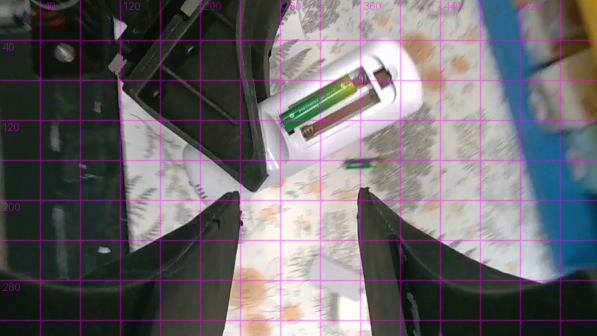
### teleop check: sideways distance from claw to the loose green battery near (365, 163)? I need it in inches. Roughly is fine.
right: 3 in

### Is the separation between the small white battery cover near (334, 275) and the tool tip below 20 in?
yes

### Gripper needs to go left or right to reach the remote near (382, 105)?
right

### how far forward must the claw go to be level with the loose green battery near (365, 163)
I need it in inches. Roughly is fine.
7 in

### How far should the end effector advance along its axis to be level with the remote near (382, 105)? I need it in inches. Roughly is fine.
3 in

